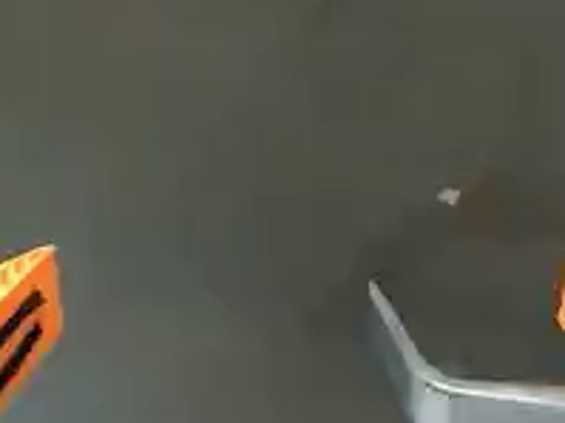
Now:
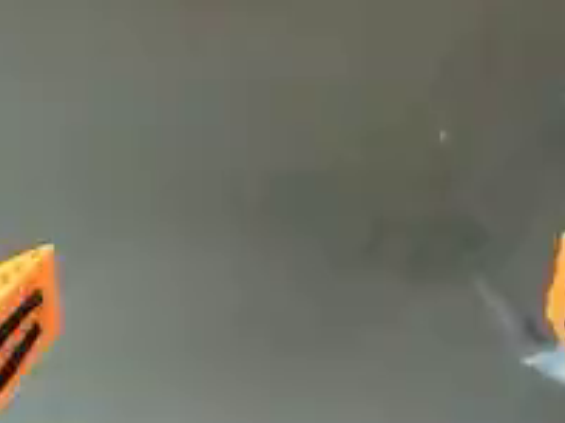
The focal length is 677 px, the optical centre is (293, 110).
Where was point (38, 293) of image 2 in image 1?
on the gripper
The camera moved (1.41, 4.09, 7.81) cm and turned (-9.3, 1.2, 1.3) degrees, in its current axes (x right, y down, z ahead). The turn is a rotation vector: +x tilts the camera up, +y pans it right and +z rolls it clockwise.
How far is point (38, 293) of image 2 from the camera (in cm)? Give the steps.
Match in image 1: it moves with the camera, so can't triangulate
Estimated depth: about 17.7 cm
